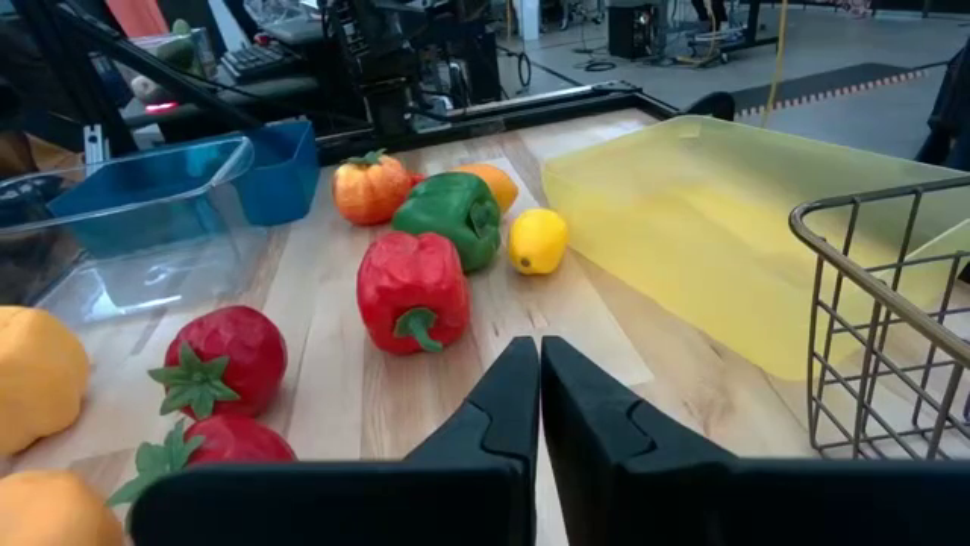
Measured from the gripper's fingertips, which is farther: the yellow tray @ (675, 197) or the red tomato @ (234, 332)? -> yellow tray
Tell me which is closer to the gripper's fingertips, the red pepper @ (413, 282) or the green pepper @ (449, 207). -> red pepper
